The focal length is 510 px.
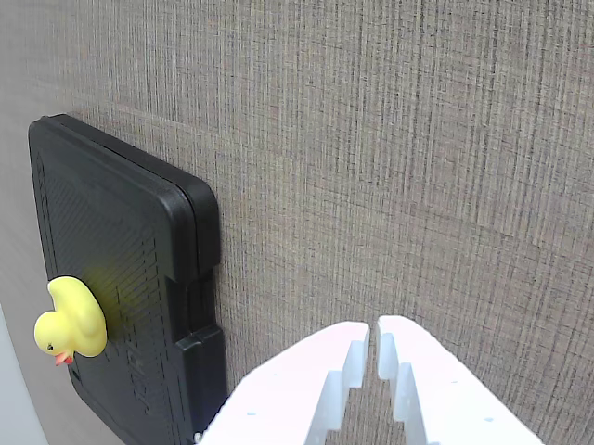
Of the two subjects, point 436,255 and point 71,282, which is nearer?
point 436,255

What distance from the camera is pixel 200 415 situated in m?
0.17

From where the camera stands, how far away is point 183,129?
15.3 cm

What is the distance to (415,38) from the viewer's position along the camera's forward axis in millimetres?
105

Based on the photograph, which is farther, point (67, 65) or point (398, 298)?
point (67, 65)

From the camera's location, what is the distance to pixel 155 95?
157 millimetres

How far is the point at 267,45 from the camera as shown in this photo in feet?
0.42

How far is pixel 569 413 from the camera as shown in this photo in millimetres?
110

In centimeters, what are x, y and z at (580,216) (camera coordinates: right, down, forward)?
(5.3, -0.1, 9.7)

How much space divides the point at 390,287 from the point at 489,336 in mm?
29

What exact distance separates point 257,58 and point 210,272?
7.1cm

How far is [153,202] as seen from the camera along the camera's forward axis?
144 mm

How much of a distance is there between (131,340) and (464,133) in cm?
14.4

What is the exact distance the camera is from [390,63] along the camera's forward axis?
111 mm

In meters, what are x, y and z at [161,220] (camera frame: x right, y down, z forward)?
(-0.051, 0.000, 0.144)

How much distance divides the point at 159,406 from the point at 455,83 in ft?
0.54

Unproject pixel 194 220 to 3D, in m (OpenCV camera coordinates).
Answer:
(-0.041, 0.000, 0.147)

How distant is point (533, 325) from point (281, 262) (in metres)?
0.07

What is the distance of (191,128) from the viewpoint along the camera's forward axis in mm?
151

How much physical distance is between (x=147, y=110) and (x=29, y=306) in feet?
0.74

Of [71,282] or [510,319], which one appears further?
[71,282]
